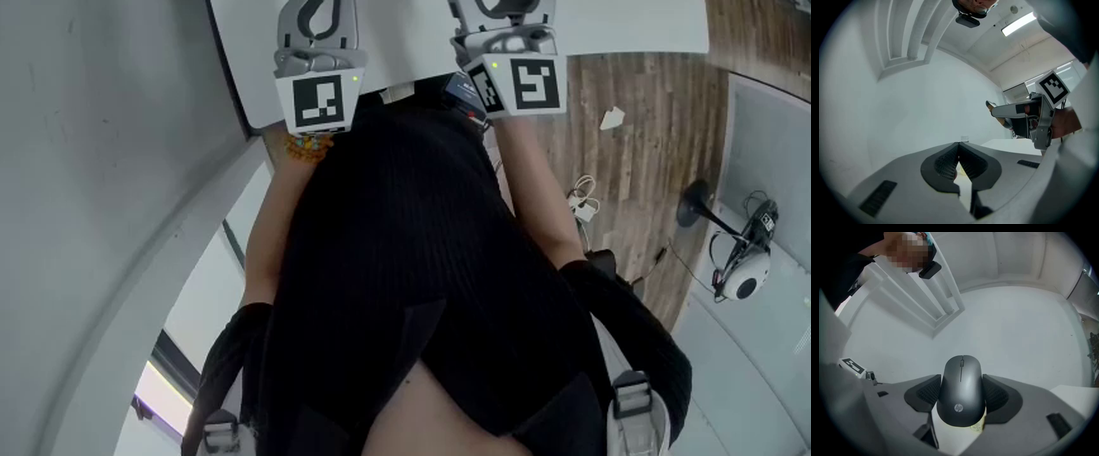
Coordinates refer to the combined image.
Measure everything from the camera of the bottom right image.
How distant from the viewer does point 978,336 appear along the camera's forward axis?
75.1 cm

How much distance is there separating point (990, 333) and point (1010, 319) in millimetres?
333

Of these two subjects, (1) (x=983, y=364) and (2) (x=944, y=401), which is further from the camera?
(1) (x=983, y=364)

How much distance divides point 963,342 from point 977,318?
37.8cm

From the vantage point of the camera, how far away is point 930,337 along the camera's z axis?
3.075 ft

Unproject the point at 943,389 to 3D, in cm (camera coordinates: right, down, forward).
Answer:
(-2.3, 6.5, 7.8)

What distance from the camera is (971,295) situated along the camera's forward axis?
1052mm

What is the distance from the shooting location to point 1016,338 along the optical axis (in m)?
0.59

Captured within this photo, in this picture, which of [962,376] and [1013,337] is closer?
[962,376]

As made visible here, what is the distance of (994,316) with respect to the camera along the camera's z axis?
767 mm

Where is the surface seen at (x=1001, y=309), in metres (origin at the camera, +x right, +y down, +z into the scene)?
(0.554, -0.448, 0.764)

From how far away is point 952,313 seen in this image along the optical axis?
1027 mm

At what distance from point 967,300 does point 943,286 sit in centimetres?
86.6

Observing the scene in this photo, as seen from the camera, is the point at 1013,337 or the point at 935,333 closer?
the point at 1013,337

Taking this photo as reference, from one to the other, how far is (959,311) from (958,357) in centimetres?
102.3

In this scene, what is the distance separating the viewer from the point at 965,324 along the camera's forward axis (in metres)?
0.87

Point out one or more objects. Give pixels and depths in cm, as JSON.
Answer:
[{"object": "HP computer mouse", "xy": [961, 392], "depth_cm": 6.9}]

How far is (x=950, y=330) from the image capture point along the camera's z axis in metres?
0.92
